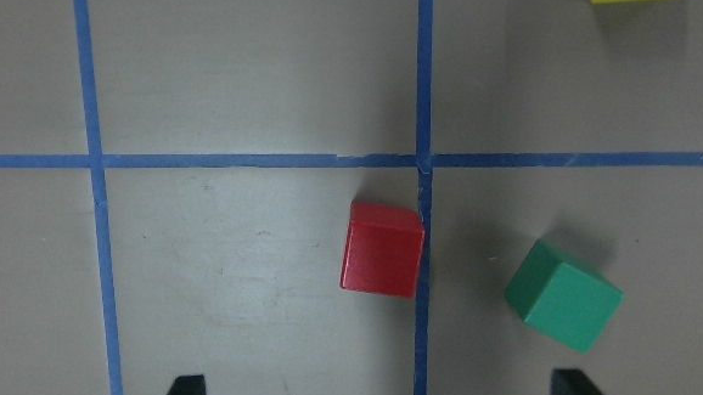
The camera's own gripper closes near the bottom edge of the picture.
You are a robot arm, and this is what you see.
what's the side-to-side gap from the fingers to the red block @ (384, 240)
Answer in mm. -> right: 23
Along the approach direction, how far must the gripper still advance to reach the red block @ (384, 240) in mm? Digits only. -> 205
